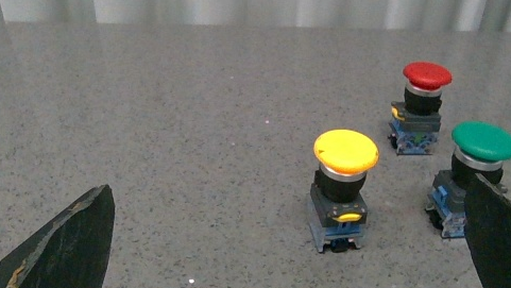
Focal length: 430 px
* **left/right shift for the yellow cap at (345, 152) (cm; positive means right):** +5
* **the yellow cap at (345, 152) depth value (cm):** 25
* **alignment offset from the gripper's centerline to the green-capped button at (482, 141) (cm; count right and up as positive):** +14, -8
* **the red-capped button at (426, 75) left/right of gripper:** right
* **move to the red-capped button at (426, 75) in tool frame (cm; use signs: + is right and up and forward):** +14, -8, +23
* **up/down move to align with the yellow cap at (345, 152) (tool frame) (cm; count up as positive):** -8
